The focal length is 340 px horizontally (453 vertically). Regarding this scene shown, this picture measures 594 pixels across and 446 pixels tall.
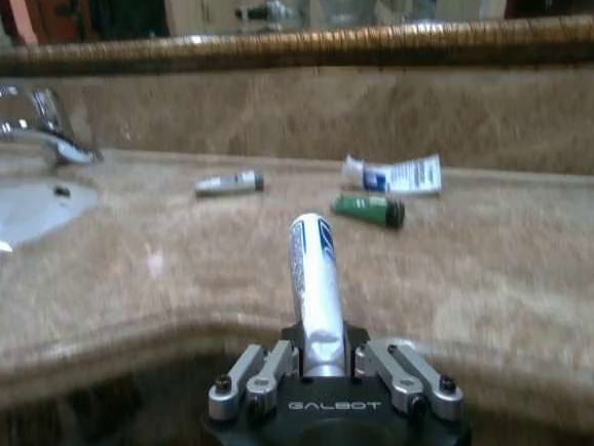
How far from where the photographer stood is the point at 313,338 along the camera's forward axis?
19.0cm

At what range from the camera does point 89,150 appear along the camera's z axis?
0.748 metres

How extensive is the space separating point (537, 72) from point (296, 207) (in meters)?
0.450

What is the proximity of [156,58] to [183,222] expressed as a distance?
346 mm

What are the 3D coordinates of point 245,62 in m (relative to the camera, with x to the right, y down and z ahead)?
(-0.098, -0.227, 0.636)

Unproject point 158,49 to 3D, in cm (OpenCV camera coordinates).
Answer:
(-27.6, -25.9, 67.5)

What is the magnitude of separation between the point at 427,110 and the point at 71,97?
786 millimetres

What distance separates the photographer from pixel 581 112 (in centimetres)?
54.2

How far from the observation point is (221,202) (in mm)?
530

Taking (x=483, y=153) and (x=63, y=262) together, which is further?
(x=483, y=153)

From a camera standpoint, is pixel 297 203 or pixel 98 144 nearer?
pixel 297 203

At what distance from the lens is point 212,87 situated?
0.677 meters

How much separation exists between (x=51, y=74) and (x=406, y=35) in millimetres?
790

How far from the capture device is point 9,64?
2.676ft

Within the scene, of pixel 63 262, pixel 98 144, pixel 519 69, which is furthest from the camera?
pixel 98 144

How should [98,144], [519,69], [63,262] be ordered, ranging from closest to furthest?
[63,262]
[519,69]
[98,144]

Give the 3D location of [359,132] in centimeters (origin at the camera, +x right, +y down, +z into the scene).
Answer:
(11.4, -12.5, 61.3)

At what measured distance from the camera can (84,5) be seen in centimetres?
145.7

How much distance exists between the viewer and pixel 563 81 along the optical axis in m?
0.547

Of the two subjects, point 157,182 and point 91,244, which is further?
point 157,182

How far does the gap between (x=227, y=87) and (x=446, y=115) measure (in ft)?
1.375

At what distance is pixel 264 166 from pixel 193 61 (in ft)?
0.701

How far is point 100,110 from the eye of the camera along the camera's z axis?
2.545 feet
